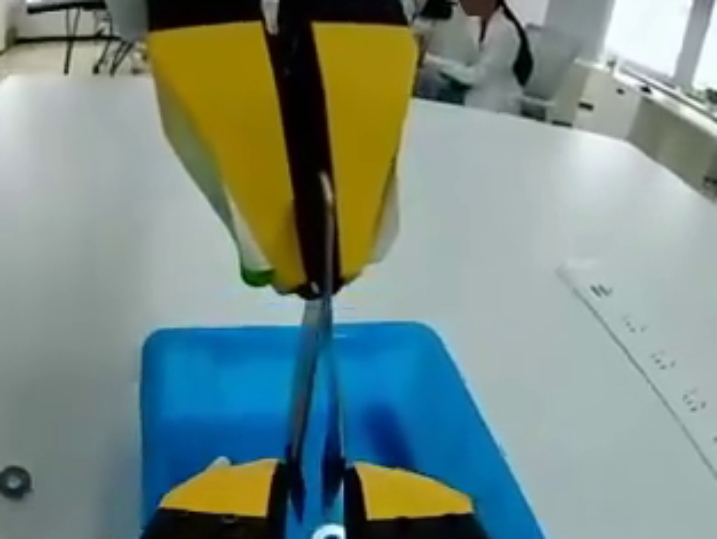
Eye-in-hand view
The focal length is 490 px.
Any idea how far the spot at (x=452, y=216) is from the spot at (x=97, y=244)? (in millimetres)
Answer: 291 millimetres
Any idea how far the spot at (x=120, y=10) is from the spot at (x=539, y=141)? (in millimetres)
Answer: 734 millimetres
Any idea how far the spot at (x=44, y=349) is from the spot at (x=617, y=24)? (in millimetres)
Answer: 5203 millimetres
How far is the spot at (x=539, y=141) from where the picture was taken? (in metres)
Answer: 0.715 metres
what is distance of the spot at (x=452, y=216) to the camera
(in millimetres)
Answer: 424 millimetres
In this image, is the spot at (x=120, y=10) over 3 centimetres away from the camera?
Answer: Yes
